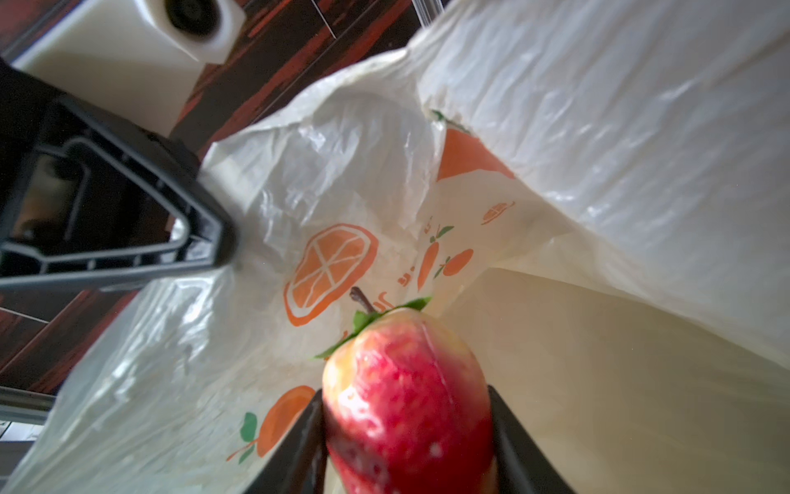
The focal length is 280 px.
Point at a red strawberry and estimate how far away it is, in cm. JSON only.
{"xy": [406, 397], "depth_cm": 7.2}
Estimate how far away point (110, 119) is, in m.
0.098
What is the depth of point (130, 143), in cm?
9.4
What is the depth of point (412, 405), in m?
0.072
